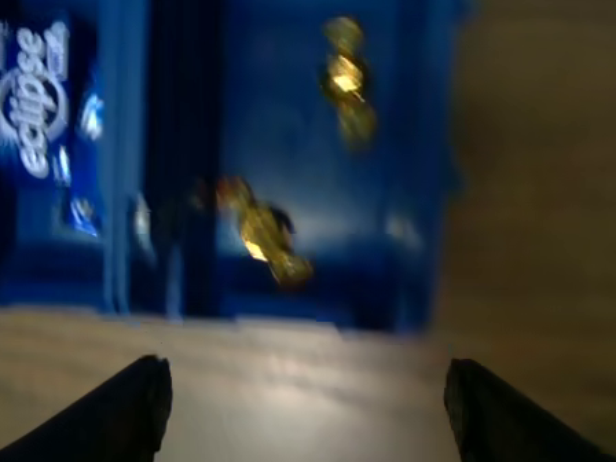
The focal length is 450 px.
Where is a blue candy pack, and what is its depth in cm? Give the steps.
Pixel: (33, 81)
Edges: (32, 25), (32, 182)
Span in the image = 182 - 25 = 157 px
Real span ≈ 6.7 cm
Depth = focal length · real span / span in the image = 450 · 6.7 / 157 = 19.2 cm
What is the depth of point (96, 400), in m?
0.07
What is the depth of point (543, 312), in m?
0.22
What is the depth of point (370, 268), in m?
0.21
